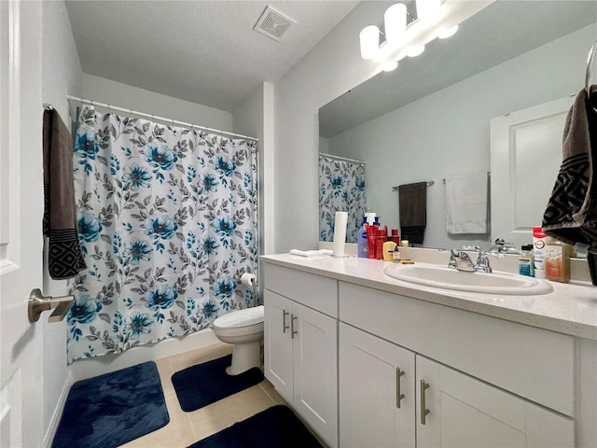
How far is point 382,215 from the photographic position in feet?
4.74

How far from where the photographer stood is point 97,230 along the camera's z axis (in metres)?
1.67

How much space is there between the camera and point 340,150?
5.56 ft

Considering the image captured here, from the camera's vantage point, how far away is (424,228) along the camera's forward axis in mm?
1237

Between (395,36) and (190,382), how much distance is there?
2.41 meters

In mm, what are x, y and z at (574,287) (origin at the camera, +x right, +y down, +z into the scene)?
(836, 191, 740)

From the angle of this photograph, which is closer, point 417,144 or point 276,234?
point 417,144

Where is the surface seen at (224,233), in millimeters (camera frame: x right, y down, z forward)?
(-656, 87, 2160)

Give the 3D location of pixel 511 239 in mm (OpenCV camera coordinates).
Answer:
(836, 60, 958)

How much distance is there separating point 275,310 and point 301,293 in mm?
298

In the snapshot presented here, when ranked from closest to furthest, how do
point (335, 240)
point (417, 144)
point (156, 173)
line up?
1. point (417, 144)
2. point (335, 240)
3. point (156, 173)

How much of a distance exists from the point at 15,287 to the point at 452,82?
158 centimetres

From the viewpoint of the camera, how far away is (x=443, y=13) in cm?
113

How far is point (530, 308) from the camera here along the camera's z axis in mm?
550

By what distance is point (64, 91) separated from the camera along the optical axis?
4.90ft

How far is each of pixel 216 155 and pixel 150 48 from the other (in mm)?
888

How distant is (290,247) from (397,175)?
1.10 metres

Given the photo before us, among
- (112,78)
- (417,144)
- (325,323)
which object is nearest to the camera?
(325,323)

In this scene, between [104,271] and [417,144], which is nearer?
[417,144]

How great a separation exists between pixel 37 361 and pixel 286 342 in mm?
995

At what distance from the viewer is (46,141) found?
1.09 m

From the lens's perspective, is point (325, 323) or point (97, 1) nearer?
point (325, 323)

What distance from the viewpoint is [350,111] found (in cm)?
161
